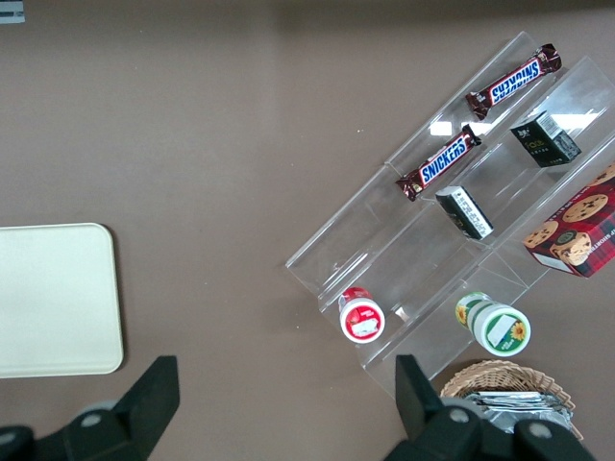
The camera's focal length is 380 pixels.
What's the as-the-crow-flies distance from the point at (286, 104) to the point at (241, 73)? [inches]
3.2
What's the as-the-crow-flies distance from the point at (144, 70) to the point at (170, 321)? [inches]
15.6
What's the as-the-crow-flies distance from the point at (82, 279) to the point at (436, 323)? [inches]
21.7
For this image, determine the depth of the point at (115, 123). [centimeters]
59.4
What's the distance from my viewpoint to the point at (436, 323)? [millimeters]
542
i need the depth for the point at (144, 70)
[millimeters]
586
